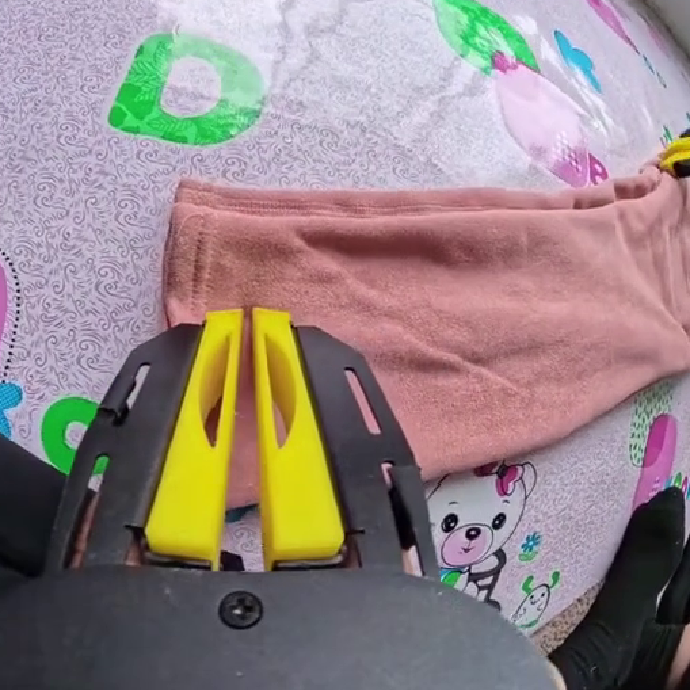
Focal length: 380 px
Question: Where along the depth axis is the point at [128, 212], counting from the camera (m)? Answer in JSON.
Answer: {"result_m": 0.165}

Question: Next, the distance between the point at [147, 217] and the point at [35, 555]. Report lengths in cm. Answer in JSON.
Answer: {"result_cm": 17.0}

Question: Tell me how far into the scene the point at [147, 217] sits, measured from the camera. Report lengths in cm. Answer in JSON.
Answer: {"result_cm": 16.9}

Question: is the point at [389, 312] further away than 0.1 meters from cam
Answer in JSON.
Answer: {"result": true}

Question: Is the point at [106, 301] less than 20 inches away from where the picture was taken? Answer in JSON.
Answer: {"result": true}

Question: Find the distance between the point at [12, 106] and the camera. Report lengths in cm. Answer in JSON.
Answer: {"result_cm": 13.4}

